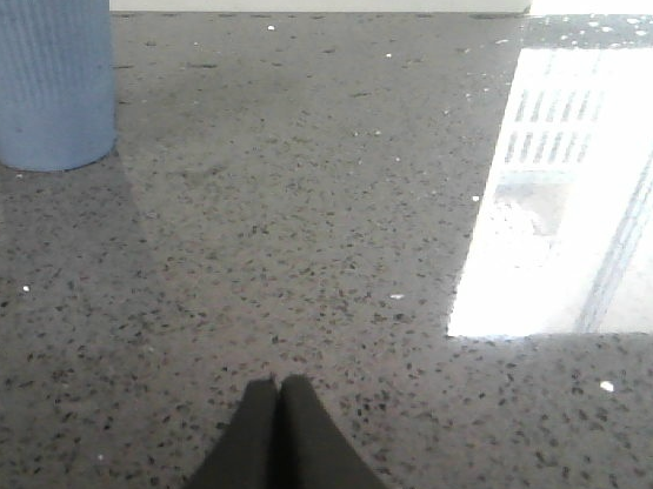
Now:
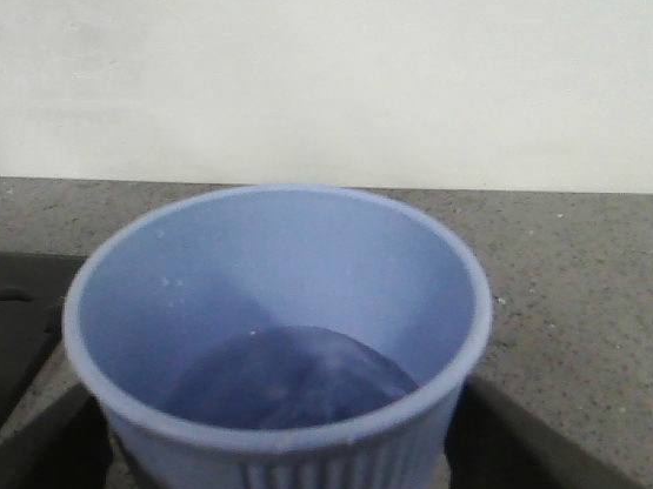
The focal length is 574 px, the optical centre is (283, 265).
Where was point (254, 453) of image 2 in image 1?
moved
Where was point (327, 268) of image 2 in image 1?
out of view
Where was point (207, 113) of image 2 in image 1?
out of view
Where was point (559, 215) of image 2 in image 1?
[282, 16]
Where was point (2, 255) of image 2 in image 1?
out of view
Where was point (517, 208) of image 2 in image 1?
[255, 13]
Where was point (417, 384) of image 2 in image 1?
out of view
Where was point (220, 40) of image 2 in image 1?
out of view
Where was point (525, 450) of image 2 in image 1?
on the gripper
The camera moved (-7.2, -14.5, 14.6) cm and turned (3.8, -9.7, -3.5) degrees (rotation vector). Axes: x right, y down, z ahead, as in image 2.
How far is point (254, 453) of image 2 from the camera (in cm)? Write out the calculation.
Match in image 1: it moved, so can't triangulate
Depth by eye ≈ 6.9 cm
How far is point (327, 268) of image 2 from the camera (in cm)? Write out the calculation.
Match in image 1: out of view, so can't triangulate
Depth by eye ≈ 13.1 cm
